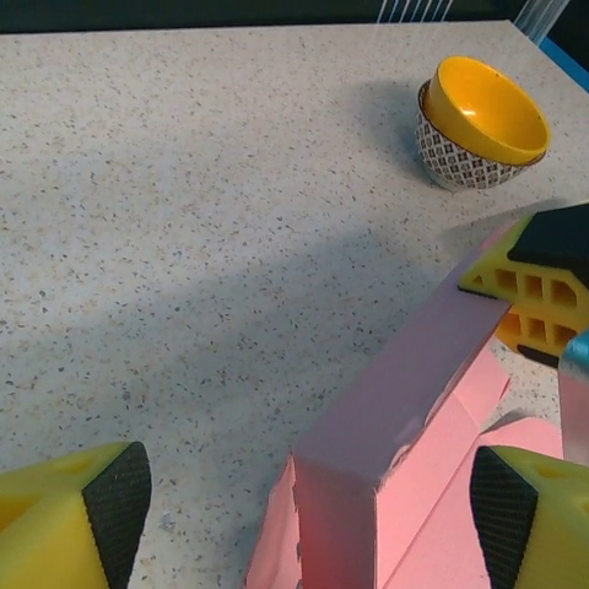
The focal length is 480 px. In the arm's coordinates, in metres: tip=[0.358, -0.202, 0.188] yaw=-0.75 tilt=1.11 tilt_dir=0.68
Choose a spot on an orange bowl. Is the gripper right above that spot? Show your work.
Orange bowl: pixel (486, 117)
Going straight down, the gripper lands at: (216, 566)
Error right in the picture ≈ 0.197 m
Error up in the picture ≈ 0.357 m
Picture right, in the arm's axes = (cos(yaw), sin(yaw)) = (cos(-0.75), sin(-0.75)) = (0.732, -0.682)
Picture up, in the arm's axes = (-sin(yaw), cos(yaw)) = (0.682, 0.732)
Move = error right · picture right + error up · picture up = 0.197 · (0.732, -0.682) + 0.357 · (0.682, 0.732) = (0.388, 0.127) m
Goal = tip + move = (0.358, -0.202) + (0.388, 0.127) = (0.746, -0.075) m
Length of the move = √(0.388² + 0.127²) = 0.408 m
Lined up (within 0.02 m)? 0.408 ≥ 0.02, so no
